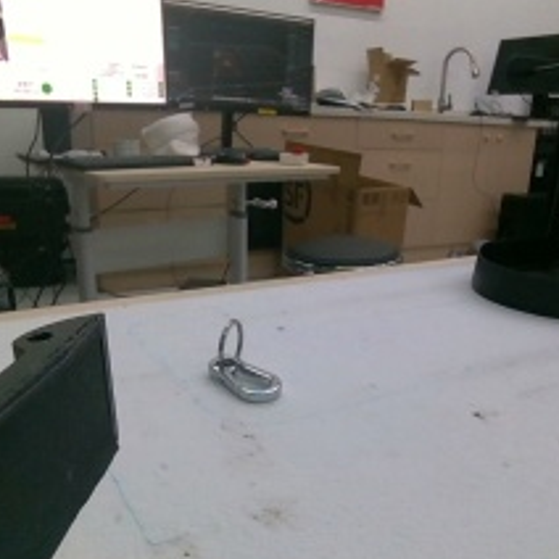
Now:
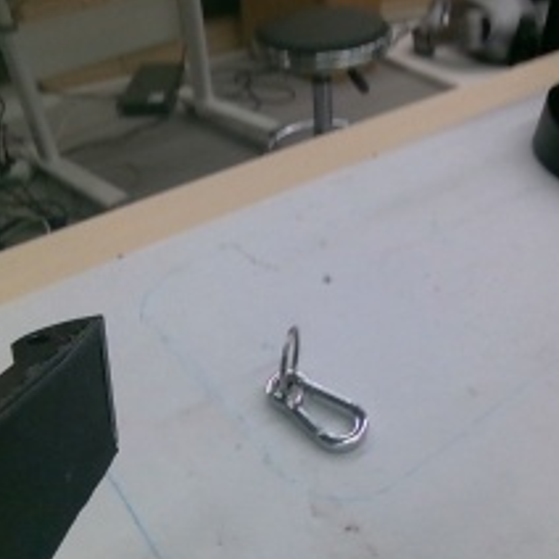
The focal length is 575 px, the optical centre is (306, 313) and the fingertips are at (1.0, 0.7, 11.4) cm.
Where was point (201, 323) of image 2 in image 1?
[173, 338]
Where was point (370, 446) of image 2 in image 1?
[278, 401]
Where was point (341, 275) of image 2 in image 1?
[293, 327]
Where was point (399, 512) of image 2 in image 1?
[290, 433]
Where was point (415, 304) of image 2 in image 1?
[344, 343]
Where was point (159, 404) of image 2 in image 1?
[125, 370]
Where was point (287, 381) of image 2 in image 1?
[225, 362]
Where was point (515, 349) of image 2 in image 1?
[415, 370]
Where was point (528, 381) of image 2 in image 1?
[420, 385]
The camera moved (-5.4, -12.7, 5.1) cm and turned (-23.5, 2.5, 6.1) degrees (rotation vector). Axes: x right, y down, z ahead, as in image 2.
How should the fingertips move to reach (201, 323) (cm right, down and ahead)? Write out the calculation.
In image 1: (173, 338)
Lens distortion: small
With the camera's turn undone = (173, 338) rotated by (23.5, -2.5, -6.1) degrees = (127, 109)
Parallax in y = 109 - 323 = -214 px
Pixels from centre = 109 - 313 = -204 px
Depth = (focal length × move down - pixels from centre × move ahead) / parallax = (575 × (-12.7) - (-204) × 5.1) / (-214) = (-7302.5 - (-1040.4)) / (-214) = -6262.1 / (-214) = 29.3 cm
Right of the camera = (x - centre x) × depth / focal length = (201 - 306) × 29.3 / 575 = -5.4 cm
Down from the camera = (y - centre y) × depth / focal length = (323 - 313) × 29.3 / 575 = 0.5 cm
Offset = (right, down, depth) - fingertips = (-5.4, 0.5, 29.3) - (1.0, 0.7, 11.4) = (-6.4, -0.2, 17.9) cm
Between the fingers? no
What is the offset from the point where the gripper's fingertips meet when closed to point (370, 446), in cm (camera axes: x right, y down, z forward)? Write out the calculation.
In image 1: (278, 401)
Lens distortion: small
With the camera's turn undone = (278, 401) rotated by (23.5, -2.5, -6.1) degrees = (248, 165)
Parallax in y = 165 - 446 = -281 px
Pixels from centre = 165 - 313 = -148 px
Depth = (focal length × move down - pixels from centre × move ahead) / parallax = (575 × (-12.7) - (-148) × 5.1) / (-281) = (-7302.5 - (-754.8)) / (-281) = -6547.7 / (-281) = 23.3 cm
Right of the camera = (x - centre x) × depth / focal length = (370 - 306) × 23.3 / 575 = 2.6 cm
Down from the camera = (y - centre y) × depth / focal length = (446 - 313) × 23.3 / 575 = 5.4 cm
Offset = (right, down, depth) - fingertips = (2.6, 5.4, 23.3) - (1.0, 0.7, 11.4) = (1.6, 4.7, 11.9) cm
Between the fingers? no
